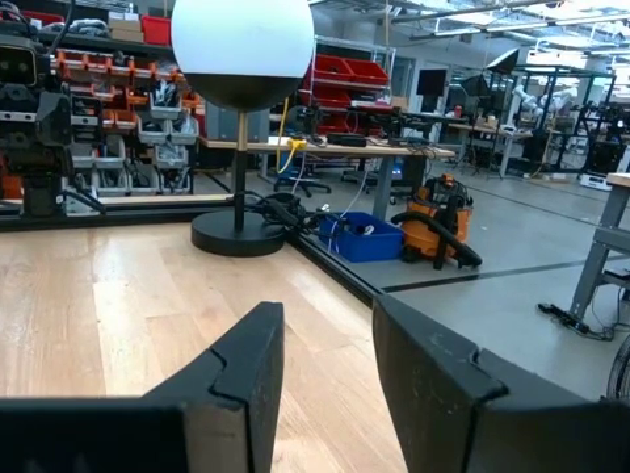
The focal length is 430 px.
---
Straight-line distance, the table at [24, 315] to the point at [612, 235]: 245 cm.
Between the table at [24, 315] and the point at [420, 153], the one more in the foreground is the table at [24, 315].
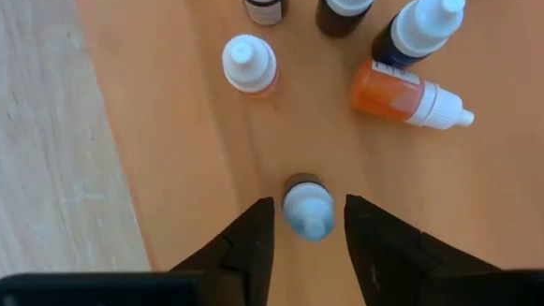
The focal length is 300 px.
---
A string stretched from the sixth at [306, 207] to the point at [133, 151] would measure 8 cm.
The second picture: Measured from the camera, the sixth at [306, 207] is 9 cm away.
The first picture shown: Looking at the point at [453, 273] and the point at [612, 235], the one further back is the point at [453, 273].
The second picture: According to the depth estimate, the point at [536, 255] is 12 cm from the camera.
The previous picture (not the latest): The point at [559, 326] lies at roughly 233 cm from the camera.
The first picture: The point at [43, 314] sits 42 cm from the camera.
